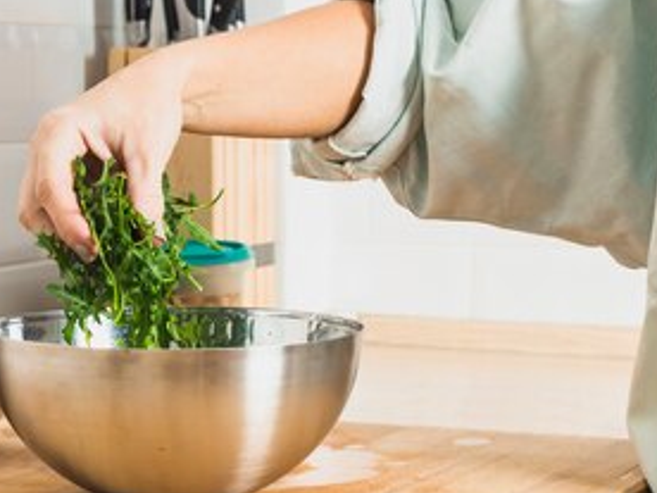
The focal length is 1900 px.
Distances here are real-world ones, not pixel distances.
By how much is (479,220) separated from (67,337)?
0.36 meters

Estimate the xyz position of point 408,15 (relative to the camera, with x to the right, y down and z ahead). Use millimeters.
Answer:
(59, -172, 1424)

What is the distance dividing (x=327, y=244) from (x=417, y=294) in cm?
13

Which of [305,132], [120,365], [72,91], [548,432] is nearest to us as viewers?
[120,365]

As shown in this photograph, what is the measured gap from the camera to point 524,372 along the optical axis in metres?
2.10

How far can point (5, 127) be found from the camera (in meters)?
1.95

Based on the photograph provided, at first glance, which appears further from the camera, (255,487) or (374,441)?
(374,441)

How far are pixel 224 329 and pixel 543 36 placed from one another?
12.6 inches

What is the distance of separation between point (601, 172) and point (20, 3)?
0.76m

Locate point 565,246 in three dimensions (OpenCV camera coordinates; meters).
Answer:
(0.27, 0.00, 2.24)

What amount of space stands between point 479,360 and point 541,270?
140 mm

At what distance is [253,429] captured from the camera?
3.89ft

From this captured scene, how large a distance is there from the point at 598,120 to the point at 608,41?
6 centimetres

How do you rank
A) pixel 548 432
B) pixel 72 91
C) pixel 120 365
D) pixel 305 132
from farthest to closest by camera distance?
pixel 72 91 → pixel 548 432 → pixel 305 132 → pixel 120 365

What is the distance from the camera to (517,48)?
1.42m

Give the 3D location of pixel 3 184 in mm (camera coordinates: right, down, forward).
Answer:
(-335, -64, 1944)

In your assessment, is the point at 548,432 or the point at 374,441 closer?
the point at 374,441

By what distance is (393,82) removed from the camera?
4.64ft

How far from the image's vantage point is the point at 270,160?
2170mm

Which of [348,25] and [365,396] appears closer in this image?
[348,25]

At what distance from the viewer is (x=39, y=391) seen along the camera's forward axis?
120 cm

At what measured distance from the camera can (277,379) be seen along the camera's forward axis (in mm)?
1195

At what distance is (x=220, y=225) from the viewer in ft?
6.82
